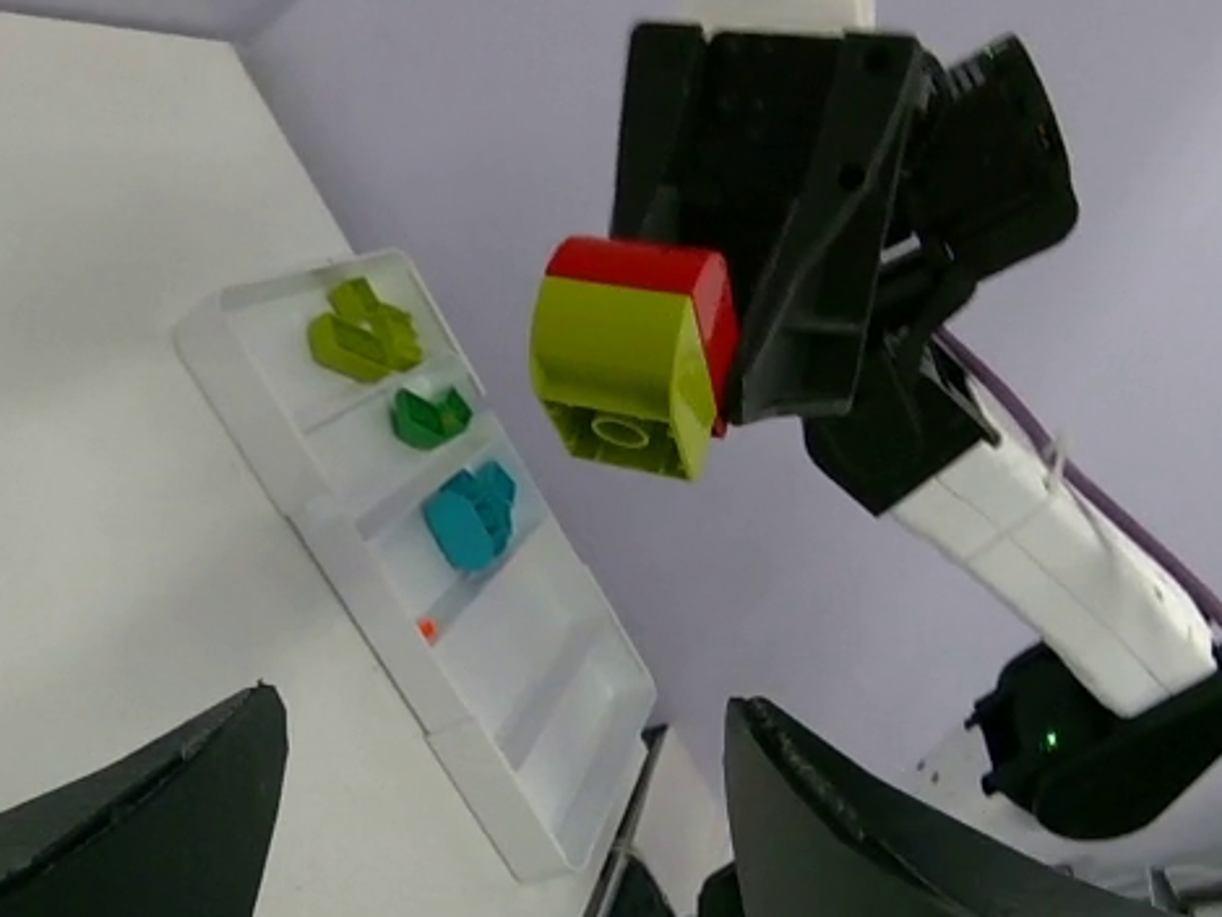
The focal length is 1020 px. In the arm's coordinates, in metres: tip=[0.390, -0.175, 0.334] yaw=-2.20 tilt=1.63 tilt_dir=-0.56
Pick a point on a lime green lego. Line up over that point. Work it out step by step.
Lime green lego: at (624, 381)
Where the gripper would land: left of the picture
Offset right in the picture ≈ 0.012 m
Offset up in the picture ≈ 0.083 m
Picture right, in the arm's axes = (cos(yaw), sin(yaw)) = (cos(-2.20), sin(-2.20)) = (-0.589, -0.808)
Picture up, in the arm's axes = (-sin(yaw), cos(yaw)) = (0.808, -0.589)
Move = offset right × picture right + offset up × picture up = 0.012 × (-0.589, -0.808) + 0.083 × (0.808, -0.589) = (0.060, -0.059) m
New position = tip + move = (0.390, -0.175) + (0.060, -0.059) = (0.450, -0.234) m
Length of the move = √(0.060² + (-0.059)²) = 0.084 m
Lined up to begin with (within 0.02 m)? 0.084 ≥ 0.02, so no
